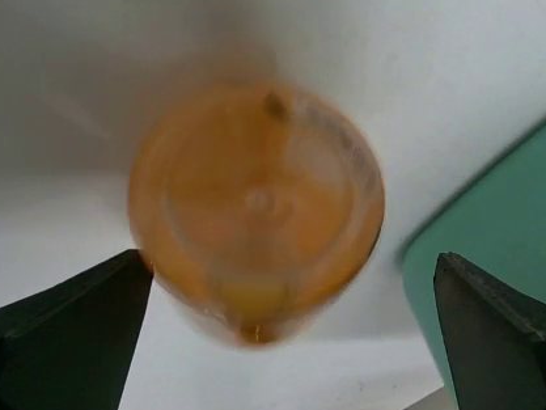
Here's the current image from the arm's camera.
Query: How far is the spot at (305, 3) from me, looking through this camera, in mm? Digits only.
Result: 142
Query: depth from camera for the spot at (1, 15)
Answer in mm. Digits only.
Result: 120
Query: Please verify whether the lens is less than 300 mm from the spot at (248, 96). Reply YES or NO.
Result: YES
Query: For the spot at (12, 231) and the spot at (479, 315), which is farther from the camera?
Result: spot at (12, 231)
